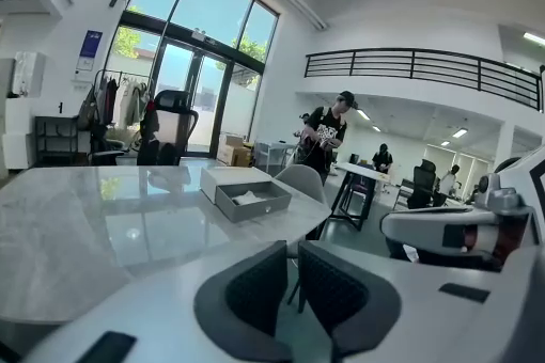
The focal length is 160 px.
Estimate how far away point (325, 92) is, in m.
4.175
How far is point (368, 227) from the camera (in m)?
2.173
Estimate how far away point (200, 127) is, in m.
3.331
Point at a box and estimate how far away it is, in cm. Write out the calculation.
Location: (277, 199)
Edge pixels: (216, 205), (290, 199)
Size in pixels = sqrt((290 - 216)^2 + (205 - 199)^2) = 74 px
Physical size ≈ 24.7 cm
Depth = focal length * physical size / size in pixels = 160 * 24.7 / 74 = 53.4 cm
